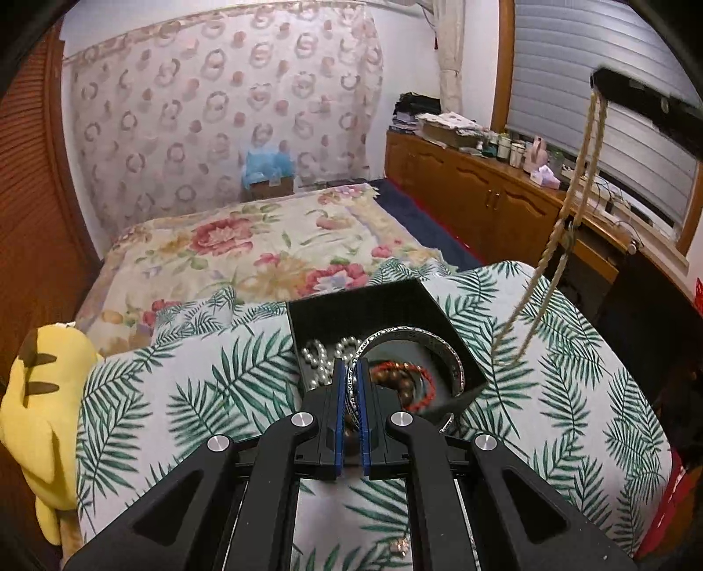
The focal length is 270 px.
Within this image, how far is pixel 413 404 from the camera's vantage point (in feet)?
0.692

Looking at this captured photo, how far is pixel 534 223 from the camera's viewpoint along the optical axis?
1.066 metres

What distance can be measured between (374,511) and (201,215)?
51.66 inches

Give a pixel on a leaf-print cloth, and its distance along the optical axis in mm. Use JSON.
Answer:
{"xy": [176, 395], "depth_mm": 210}

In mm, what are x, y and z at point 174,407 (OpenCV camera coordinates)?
(-167, 102, 201)

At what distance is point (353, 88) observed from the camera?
1.542m

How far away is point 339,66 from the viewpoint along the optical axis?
139.5 centimetres

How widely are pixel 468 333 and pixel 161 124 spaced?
6.647 ft

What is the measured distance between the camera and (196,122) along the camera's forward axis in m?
1.294

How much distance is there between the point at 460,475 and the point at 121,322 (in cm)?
85.2

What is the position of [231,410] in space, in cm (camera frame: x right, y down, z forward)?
(-10.5, 9.8, 20.8)

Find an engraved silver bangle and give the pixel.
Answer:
(418,338)

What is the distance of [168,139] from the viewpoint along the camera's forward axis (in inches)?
49.74

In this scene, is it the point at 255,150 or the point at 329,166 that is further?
the point at 329,166

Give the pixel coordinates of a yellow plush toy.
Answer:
(40, 395)

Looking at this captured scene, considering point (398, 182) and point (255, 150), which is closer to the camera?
point (255, 150)

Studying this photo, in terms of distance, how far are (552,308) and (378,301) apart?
28.0 centimetres

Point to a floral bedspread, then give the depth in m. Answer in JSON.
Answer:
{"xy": [264, 246], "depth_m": 0.921}

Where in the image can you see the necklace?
(571, 211)

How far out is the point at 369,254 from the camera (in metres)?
0.889

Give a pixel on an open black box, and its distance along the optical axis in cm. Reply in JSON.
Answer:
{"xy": [365, 308], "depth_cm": 25.6}

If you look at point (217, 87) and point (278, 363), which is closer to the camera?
point (278, 363)

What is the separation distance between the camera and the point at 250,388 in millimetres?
226
